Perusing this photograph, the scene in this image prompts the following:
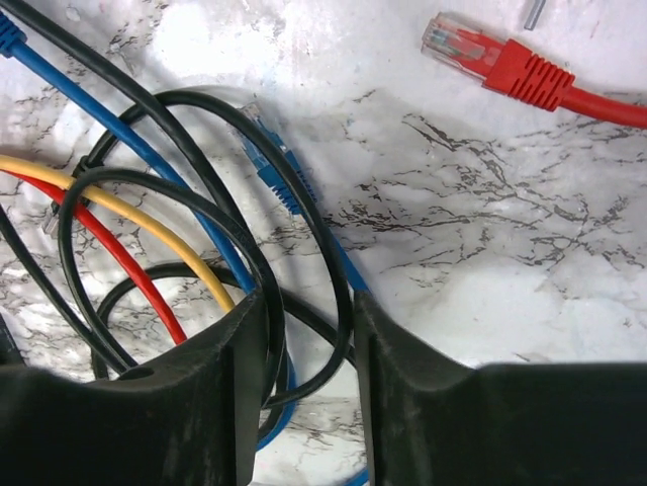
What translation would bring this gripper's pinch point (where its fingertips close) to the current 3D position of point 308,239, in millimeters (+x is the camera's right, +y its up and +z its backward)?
(-2, 22, -19)

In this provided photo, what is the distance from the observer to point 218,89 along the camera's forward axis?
0.146 m

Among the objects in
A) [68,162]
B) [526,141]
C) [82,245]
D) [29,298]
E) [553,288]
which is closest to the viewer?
[526,141]

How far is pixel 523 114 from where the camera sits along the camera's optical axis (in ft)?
0.412

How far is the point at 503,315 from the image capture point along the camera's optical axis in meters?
0.163

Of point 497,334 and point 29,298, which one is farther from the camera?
point 29,298

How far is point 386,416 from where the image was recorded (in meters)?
0.068

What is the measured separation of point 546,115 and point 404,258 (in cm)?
7.0

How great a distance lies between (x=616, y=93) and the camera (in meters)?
0.116

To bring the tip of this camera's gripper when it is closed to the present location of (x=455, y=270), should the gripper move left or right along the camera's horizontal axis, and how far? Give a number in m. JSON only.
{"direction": "right", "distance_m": 0.057}

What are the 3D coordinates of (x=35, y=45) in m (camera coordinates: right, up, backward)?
(-0.115, 0.079, -0.155)

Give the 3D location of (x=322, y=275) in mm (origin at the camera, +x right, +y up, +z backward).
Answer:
(-2, -13, -175)

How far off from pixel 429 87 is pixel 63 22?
0.138 metres

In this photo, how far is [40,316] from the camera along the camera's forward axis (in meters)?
0.242

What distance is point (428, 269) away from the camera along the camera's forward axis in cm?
16.1

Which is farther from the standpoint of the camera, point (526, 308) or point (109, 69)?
point (526, 308)

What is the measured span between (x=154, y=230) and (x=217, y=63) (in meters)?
0.073

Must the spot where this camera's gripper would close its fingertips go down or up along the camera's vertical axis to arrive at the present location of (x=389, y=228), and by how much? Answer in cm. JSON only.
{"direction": "up", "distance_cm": 2.6}

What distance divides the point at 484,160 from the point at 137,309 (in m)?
0.189

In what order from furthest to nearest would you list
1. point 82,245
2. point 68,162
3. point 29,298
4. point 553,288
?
1. point 29,298
2. point 82,245
3. point 68,162
4. point 553,288

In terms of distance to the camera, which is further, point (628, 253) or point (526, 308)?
point (526, 308)

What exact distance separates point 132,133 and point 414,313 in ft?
0.453

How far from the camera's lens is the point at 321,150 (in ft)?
0.484

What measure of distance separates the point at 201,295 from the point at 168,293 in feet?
0.065

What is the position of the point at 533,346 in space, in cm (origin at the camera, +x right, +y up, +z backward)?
(8.7, -4.3, -16.7)

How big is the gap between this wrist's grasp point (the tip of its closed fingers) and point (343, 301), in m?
0.012

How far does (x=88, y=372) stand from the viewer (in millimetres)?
258
